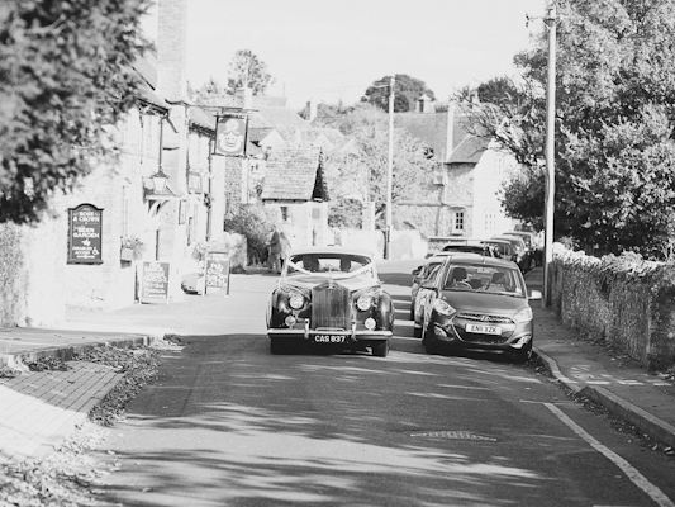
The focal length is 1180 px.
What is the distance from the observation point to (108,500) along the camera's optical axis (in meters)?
8.60

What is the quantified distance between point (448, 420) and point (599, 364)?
22.8 feet

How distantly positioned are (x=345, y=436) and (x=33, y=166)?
207 inches

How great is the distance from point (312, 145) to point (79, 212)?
114 ft

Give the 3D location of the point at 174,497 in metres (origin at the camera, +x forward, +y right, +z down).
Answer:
(8.66, -1.19, 1.78)

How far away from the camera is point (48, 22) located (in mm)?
6590

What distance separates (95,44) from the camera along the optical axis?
21.2 ft

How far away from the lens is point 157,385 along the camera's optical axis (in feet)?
50.7

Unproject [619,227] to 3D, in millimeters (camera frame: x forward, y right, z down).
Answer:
(34478, 8228, -756)

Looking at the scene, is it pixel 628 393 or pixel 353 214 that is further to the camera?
pixel 353 214

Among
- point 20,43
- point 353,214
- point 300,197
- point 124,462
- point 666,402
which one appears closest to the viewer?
point 20,43

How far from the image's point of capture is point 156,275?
31.0m

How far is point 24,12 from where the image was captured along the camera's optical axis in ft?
20.3

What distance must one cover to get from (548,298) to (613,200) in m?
4.36

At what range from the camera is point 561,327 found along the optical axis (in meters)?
26.5

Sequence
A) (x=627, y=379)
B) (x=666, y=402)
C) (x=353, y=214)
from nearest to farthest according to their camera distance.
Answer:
(x=666, y=402), (x=627, y=379), (x=353, y=214)

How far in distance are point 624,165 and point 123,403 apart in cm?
2277

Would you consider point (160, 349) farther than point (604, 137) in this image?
No

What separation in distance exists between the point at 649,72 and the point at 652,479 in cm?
2652

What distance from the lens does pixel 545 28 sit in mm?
41387

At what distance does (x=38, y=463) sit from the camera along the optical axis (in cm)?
962

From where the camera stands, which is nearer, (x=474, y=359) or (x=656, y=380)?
(x=656, y=380)

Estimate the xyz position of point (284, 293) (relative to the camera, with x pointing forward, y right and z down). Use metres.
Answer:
(19.08, -0.86, 0.64)
